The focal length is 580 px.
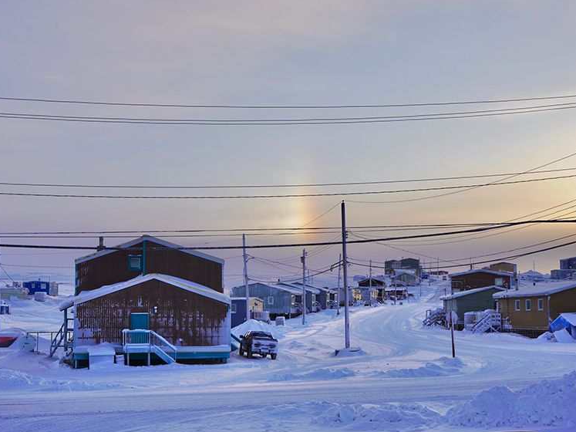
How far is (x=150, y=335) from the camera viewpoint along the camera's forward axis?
109 feet

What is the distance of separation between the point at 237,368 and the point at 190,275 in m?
12.6

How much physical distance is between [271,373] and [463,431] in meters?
16.2

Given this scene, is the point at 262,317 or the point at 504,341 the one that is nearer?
the point at 504,341

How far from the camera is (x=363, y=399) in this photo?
1868 centimetres

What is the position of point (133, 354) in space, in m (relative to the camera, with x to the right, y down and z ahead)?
(-8.65, 7.76, 32.07)

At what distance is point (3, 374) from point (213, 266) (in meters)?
19.7

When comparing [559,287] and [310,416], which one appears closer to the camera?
[310,416]

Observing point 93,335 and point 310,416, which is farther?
point 93,335

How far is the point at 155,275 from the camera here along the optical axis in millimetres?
34281

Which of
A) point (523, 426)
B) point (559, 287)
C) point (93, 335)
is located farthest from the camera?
point (559, 287)

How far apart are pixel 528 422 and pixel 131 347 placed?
912 inches

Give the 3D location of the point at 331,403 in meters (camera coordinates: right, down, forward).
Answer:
(1.27, 5.44, 16.67)

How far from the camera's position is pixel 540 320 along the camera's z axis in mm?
49673

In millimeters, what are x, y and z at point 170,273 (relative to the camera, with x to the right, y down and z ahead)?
(-8383, 4108, 41077)

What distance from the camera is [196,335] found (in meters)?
34.2

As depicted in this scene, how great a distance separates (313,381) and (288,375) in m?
1.76

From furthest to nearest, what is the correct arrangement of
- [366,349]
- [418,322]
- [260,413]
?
1. [418,322]
2. [366,349]
3. [260,413]

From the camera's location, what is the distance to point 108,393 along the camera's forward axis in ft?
69.1

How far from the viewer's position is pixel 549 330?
48097 millimetres

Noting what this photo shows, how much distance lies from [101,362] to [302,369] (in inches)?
418

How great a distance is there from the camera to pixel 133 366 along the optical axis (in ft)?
104

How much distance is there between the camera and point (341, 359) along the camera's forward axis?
34333 mm
